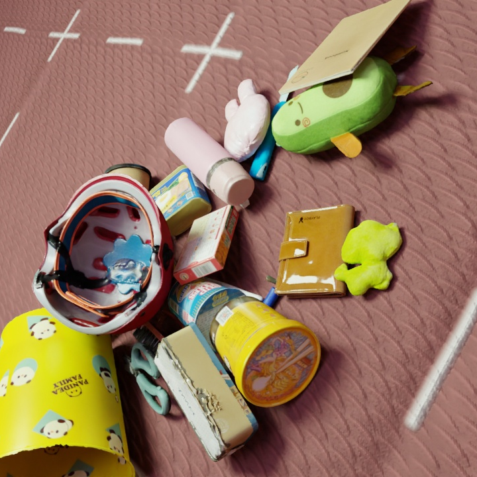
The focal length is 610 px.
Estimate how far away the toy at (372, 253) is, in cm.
79.2
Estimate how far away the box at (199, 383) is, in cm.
81.3
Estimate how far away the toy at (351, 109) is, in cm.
89.0
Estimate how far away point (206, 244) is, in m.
0.936
